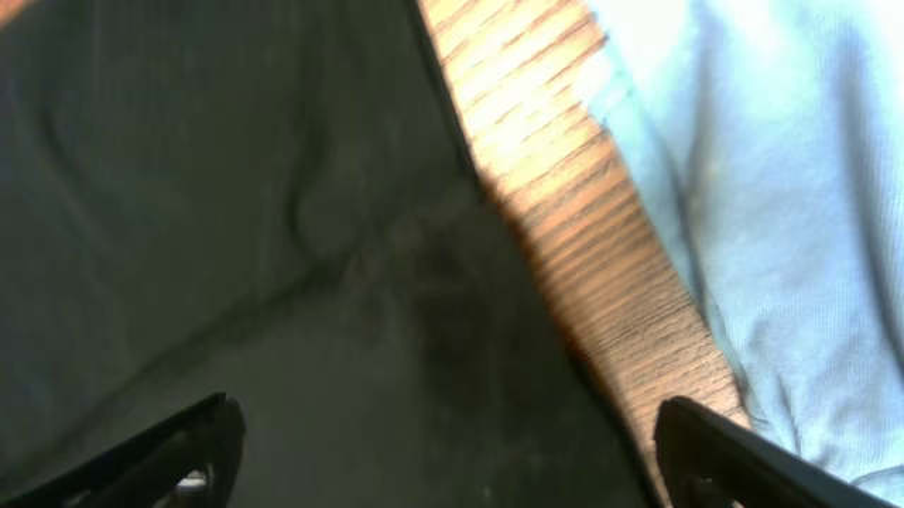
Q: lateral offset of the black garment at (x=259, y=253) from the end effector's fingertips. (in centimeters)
7.9 left

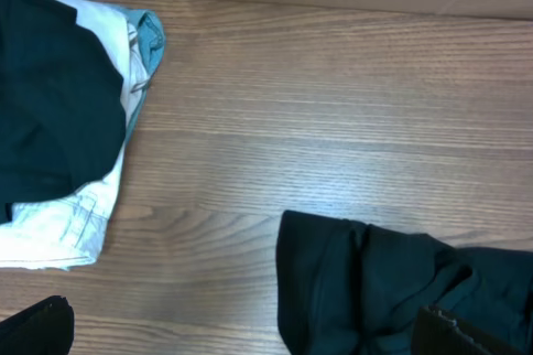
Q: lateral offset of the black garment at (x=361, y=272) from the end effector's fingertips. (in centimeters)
11.5 right

